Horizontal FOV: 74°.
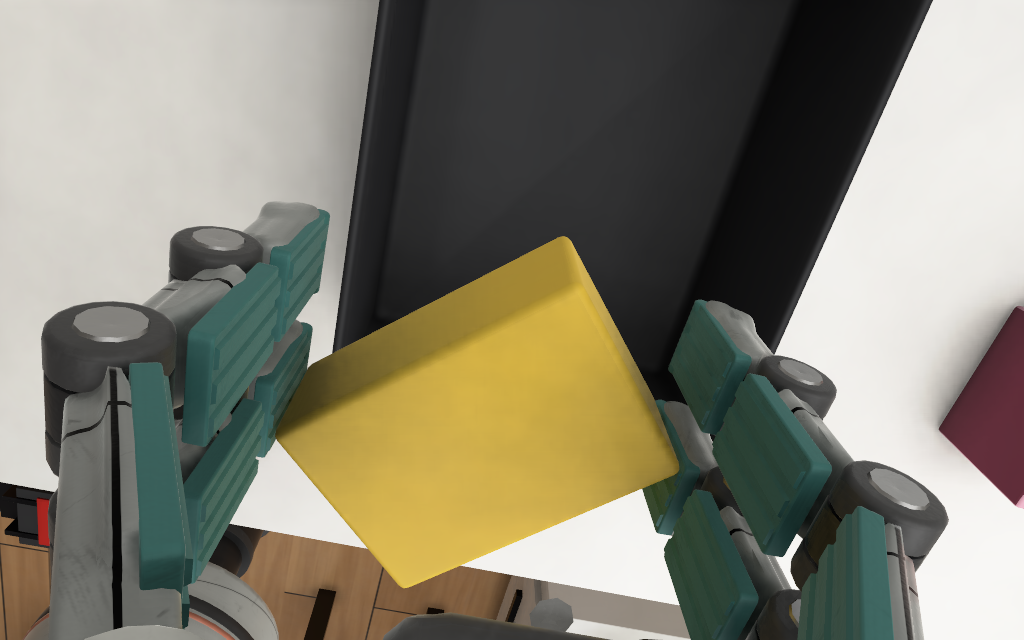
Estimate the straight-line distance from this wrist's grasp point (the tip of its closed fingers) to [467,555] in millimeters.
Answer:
40

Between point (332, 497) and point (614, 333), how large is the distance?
0.226 ft

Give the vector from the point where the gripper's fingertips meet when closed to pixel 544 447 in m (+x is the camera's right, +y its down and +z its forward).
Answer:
(0.011, 0.014, -0.010)

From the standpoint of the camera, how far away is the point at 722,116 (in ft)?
1.367

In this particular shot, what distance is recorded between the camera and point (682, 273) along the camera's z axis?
18.14 inches

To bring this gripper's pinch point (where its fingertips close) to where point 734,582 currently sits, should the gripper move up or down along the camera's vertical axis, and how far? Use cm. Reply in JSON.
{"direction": "down", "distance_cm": 3.3}

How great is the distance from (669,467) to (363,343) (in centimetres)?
7.3

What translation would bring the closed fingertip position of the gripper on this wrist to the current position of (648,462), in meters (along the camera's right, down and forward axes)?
(0.032, 0.017, -0.008)

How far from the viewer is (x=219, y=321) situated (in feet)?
0.314

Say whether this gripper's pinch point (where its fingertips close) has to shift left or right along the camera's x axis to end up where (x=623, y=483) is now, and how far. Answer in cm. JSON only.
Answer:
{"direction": "right", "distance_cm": 2.8}

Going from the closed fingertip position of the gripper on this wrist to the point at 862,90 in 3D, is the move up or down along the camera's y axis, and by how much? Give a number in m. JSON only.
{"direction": "up", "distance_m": 0.116}

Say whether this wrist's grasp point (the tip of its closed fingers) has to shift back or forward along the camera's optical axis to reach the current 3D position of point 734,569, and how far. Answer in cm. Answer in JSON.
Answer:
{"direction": "back", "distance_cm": 3.0}

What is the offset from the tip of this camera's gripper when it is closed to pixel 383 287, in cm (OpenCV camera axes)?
(-8.3, -3.4, 31.1)

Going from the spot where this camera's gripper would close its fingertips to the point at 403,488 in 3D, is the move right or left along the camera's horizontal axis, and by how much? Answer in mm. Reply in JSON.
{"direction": "left", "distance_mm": 19}

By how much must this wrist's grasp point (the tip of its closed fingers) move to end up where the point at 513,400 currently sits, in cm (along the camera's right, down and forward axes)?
(0.4, 0.3, -1.5)

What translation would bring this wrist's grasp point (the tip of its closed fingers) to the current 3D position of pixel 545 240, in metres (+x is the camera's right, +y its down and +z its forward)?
(0.026, -0.065, 0.300)

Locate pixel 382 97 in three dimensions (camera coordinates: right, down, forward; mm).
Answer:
(-58, -99, 303)

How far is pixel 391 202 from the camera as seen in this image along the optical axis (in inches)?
17.01

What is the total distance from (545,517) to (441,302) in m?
0.052

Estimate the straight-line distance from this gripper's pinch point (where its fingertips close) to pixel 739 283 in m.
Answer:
0.282
